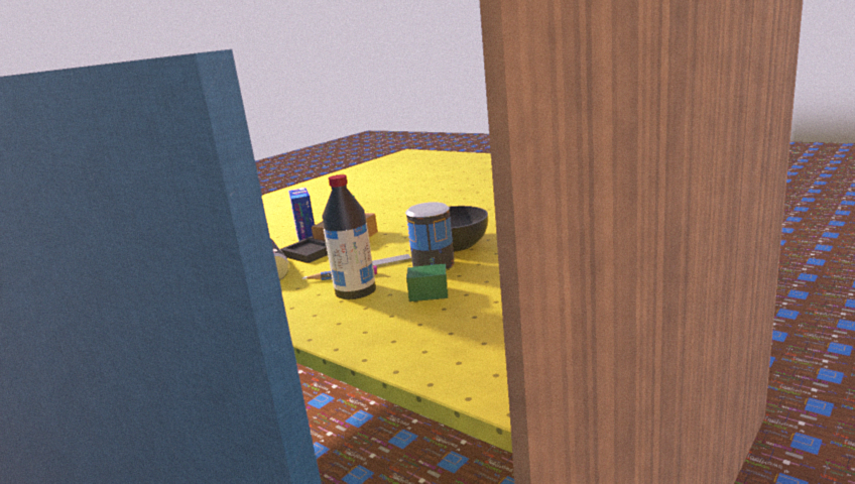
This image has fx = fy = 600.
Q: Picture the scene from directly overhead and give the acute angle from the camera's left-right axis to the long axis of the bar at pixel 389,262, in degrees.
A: 15 deg.
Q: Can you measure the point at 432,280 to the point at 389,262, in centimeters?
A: 18.7cm.
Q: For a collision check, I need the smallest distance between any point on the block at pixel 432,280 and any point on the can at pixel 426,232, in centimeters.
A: 5.5cm.
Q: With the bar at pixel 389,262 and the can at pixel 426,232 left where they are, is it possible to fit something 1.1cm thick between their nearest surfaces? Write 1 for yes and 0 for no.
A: 1
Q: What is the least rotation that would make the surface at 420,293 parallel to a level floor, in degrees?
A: 90 deg.
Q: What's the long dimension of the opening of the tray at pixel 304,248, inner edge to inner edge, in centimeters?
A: 7.0cm.
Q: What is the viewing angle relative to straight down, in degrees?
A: 71 deg.
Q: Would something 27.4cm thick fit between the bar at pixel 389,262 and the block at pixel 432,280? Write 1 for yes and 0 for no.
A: 0
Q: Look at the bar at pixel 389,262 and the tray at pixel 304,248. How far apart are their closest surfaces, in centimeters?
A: 10.4cm.
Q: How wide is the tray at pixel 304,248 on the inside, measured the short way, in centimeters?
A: 5.6cm.
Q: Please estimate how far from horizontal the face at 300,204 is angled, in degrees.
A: 90 deg.
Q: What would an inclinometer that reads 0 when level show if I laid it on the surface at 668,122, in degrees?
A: 90 deg.
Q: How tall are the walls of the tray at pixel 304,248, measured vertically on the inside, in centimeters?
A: 0.8cm.
